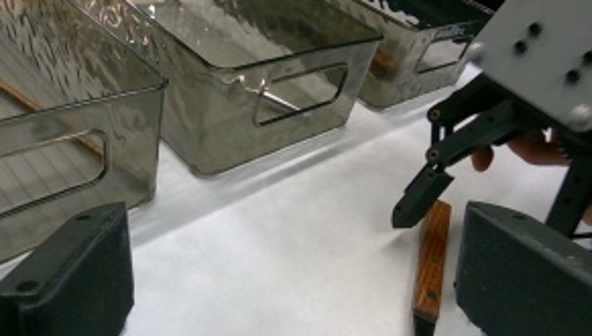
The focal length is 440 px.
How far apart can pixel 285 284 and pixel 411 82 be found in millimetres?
252

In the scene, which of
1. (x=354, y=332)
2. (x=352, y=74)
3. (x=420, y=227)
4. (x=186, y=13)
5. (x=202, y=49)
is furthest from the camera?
(x=186, y=13)

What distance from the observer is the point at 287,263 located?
240 millimetres

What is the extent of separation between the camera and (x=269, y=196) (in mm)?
279

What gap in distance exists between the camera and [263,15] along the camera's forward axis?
1.334 feet

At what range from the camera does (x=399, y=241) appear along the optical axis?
10.94 inches

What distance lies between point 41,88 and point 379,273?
10.24 inches

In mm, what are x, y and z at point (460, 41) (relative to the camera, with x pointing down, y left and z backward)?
(-116, -150, -427)

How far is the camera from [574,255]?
0.076m

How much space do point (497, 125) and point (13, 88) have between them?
295 millimetres

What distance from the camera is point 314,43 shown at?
1.219 ft

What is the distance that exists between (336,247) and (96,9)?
225mm

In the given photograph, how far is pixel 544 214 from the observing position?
344 millimetres

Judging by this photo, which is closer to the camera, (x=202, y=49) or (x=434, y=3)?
(x=202, y=49)

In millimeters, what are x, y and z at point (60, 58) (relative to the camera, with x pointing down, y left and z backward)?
(-73, 157, -285)

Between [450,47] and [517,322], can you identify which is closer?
[517,322]

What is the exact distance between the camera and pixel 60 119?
172 millimetres

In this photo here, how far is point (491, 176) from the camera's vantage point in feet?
1.201

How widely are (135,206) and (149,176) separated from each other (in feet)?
0.072

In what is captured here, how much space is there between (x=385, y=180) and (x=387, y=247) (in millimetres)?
68

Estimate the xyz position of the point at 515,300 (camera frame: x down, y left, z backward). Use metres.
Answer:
(0.024, -0.040, -0.082)

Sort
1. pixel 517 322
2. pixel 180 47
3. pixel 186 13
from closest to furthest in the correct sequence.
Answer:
pixel 517 322
pixel 180 47
pixel 186 13

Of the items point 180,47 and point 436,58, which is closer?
point 180,47
